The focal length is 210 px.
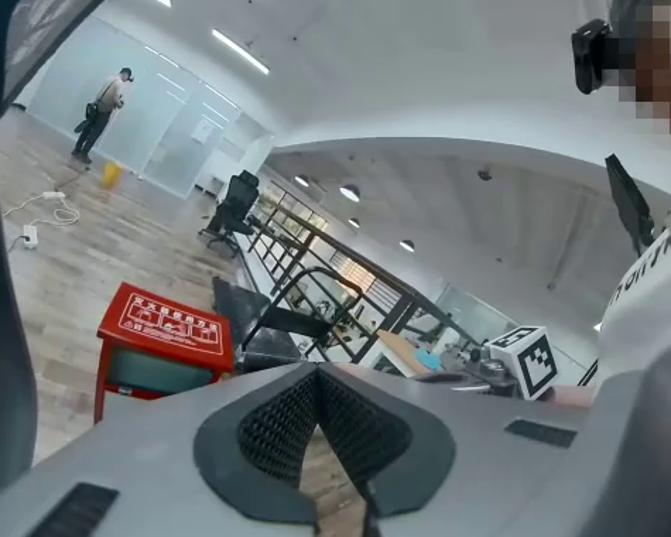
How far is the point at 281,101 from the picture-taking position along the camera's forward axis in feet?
13.09

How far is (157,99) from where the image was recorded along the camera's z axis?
2639 millimetres

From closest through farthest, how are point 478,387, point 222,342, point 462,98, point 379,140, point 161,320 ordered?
1. point 478,387
2. point 161,320
3. point 222,342
4. point 462,98
5. point 379,140

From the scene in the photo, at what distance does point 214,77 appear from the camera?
9.957 ft

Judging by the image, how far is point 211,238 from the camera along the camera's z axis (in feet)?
9.53

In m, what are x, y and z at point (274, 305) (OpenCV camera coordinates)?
(-0.301, 0.190, 1.035)

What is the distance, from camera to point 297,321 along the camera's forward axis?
1.20m

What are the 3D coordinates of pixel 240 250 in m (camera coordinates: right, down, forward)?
(-1.467, -0.269, 3.120)

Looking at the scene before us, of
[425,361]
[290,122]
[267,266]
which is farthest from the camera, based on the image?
[290,122]

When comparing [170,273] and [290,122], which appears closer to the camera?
[170,273]

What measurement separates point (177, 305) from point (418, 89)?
115.10 inches

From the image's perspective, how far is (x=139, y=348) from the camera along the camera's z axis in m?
0.37

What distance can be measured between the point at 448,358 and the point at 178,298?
1.80 metres

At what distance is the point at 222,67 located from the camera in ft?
9.88

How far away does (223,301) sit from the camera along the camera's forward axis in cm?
142.5

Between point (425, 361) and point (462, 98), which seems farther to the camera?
point (462, 98)

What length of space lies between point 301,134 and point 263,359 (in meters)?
4.02

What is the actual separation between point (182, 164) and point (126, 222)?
2856 millimetres

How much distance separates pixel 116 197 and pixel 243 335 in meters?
2.52

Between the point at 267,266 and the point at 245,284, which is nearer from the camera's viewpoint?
the point at 245,284

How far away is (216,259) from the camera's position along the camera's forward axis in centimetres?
242.9

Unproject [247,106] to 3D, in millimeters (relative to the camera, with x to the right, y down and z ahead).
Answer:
(-1851, -3549, 3722)

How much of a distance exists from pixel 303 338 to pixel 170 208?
121.10 inches
